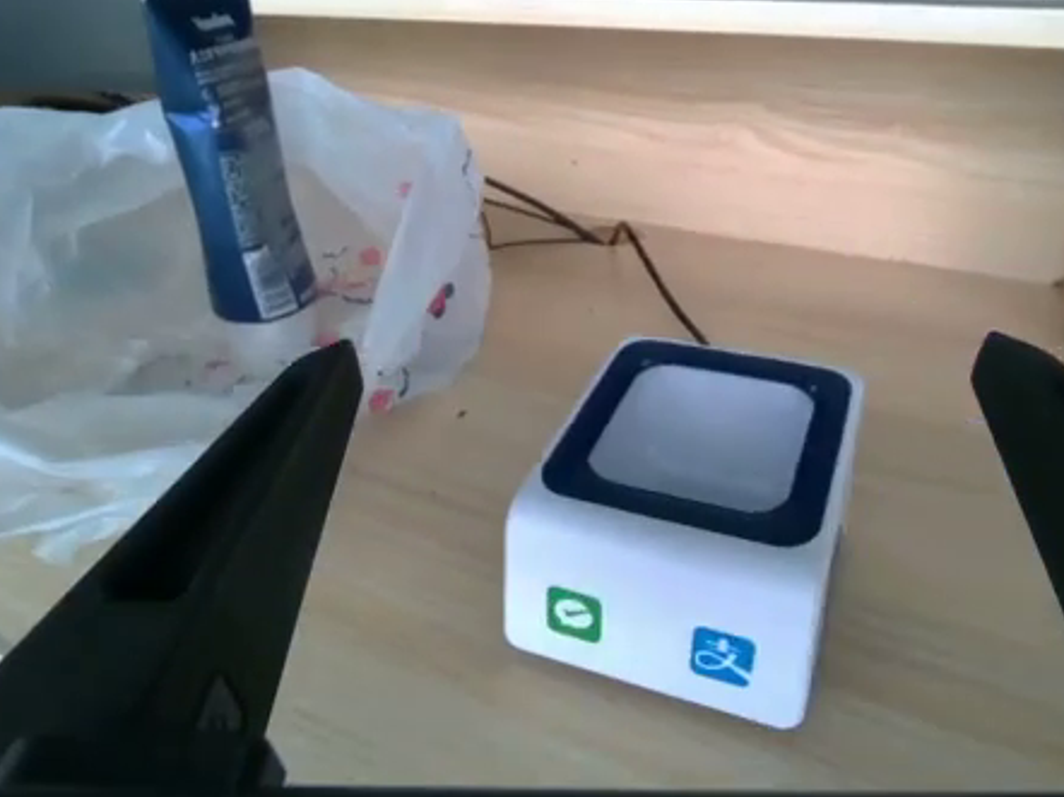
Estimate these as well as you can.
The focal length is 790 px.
**Question:** Applying a synthetic depth-of-field filter focused right near the lens, which would lose more detail, the white barcode scanner or the blue pouch?
**Answer:** the blue pouch

**Question:** In a pixel editor, which arrow, right or left, would you hold to drag a marker placed on the blue pouch over to the white barcode scanner?
**Answer:** right

**Question:** Would sliding the white barcode scanner rightward in the image start closing the horizontal gap to the blue pouch?
**Answer:** no

**Question:** Suppose the gripper picks items starting from the bottom of the frame and working up. Which of the white barcode scanner or the blue pouch does it pick second?
**Answer:** the blue pouch

